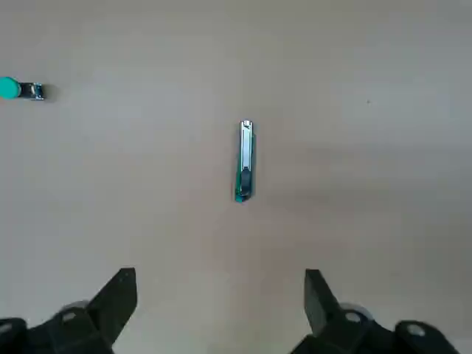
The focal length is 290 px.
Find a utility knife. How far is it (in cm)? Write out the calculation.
Position in the image: (245, 161)
Edges: (242, 201), (249, 120)
Size in pixels = √((249 - 242)² + (201 - 120)²) = 81 px
Actual size ≈ 17.3 cm
Distance = focal length · actual size / size in pixels = 290 · 17.3 / 81 = 61.9 cm
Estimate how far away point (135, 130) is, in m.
0.595
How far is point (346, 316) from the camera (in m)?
0.099
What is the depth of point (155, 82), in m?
0.577
